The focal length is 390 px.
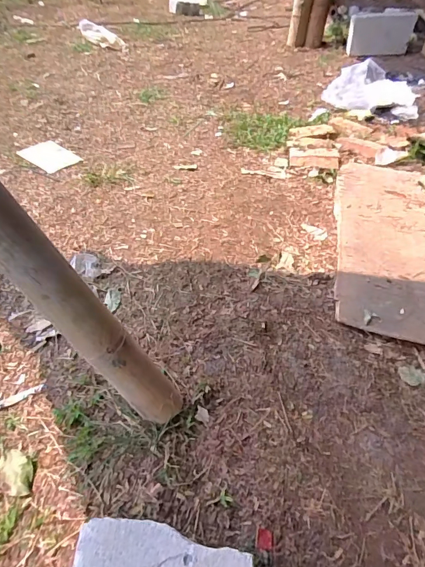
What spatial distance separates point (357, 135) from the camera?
1.460 m

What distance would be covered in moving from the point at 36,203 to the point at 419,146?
1210 mm

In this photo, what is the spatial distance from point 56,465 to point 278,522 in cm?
33.3

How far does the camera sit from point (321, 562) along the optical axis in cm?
50.7

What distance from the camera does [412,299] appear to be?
2.735 feet

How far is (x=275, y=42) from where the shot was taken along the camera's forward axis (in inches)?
96.14

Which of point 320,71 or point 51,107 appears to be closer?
point 51,107

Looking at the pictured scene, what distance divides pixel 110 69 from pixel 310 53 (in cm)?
115.4

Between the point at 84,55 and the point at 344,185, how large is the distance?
1.783 m

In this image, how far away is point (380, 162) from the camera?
1313mm

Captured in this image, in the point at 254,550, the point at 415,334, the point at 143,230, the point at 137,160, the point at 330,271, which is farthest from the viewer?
the point at 137,160

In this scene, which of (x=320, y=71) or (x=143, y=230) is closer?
(x=143, y=230)

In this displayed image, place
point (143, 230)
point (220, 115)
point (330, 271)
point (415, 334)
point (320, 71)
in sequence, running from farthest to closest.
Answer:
point (320, 71) > point (220, 115) > point (143, 230) > point (330, 271) > point (415, 334)

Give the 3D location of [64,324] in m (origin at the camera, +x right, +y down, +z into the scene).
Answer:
(-0.188, 0.052, 0.496)

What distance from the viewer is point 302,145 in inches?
54.59

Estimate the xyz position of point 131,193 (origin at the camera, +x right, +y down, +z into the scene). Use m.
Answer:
(-0.239, -0.265, 1.146)

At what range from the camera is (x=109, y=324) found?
52.9cm

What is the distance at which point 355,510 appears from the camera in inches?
21.44

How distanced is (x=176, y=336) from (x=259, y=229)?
0.403 metres

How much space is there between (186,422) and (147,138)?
3.910 feet

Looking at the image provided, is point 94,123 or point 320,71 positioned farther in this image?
point 320,71

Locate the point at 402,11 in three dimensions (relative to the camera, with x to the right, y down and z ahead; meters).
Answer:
(1.034, -1.475, 2.127)

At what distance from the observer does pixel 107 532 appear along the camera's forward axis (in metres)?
0.437
